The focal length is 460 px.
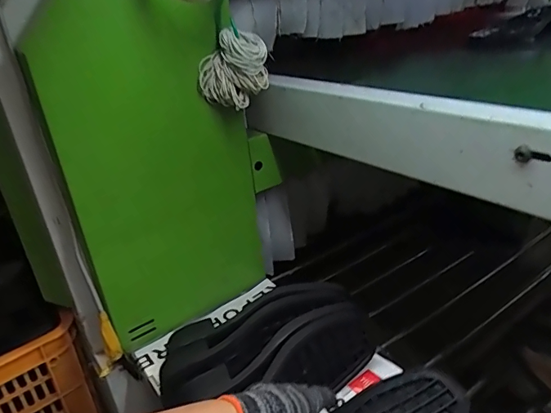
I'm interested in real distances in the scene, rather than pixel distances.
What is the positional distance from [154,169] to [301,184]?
0.270 meters

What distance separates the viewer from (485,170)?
0.418 meters

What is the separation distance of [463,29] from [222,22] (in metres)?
0.567

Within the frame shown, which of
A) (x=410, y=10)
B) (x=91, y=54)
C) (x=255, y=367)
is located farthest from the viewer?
(x=410, y=10)

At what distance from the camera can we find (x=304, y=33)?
72.9cm

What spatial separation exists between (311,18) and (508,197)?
1.482 ft

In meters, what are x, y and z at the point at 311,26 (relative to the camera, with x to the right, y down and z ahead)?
(0.058, -0.286, 0.728)

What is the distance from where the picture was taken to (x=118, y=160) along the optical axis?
1.973ft

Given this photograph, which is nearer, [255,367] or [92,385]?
[255,367]

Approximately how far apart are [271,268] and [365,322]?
279 mm

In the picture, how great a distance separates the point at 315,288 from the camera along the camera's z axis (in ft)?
1.974

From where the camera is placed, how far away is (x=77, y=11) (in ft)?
1.947

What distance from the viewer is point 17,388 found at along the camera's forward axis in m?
0.743

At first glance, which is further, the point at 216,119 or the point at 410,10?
the point at 410,10

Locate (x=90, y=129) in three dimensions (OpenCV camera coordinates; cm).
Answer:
(-21.3, -8.9, 52.8)

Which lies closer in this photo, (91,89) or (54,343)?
(91,89)

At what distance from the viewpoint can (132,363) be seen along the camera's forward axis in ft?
2.203

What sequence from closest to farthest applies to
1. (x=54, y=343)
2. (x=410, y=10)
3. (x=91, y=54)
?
(x=91, y=54), (x=54, y=343), (x=410, y=10)

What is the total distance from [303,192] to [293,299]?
278 millimetres

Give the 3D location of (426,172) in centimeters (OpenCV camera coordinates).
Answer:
(15.6, -3.5, 47.5)

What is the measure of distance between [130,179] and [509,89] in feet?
2.428

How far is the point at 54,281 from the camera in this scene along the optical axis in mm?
730

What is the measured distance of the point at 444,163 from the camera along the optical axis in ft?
1.479
